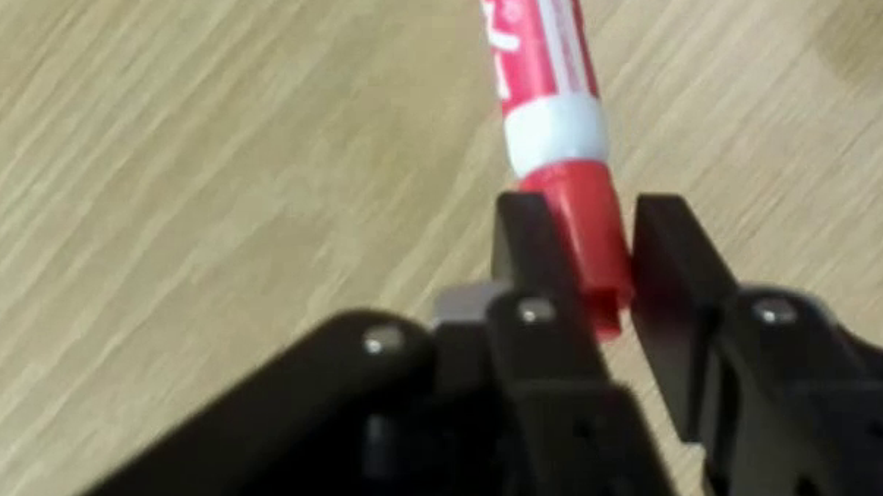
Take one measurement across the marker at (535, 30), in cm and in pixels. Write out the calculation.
Real size ≈ 1.6 cm
Opposite edges: (489, 40), (582, 22)
Size in pixels = √((582 - 489)² + (40 - 22)²) = 95 px
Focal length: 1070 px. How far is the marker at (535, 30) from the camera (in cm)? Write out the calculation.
Distance from the camera = focal length × real size / size in pixels = 1070 × 1.6 / 95 = 18.0 cm
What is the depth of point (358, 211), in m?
0.313
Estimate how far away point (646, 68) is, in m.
0.305
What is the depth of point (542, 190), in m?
0.176
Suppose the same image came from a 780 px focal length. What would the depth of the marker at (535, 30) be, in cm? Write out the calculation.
Distance from the camera = focal length × real size / size in pixels = 780 × 1.6 / 95 = 13.1 cm
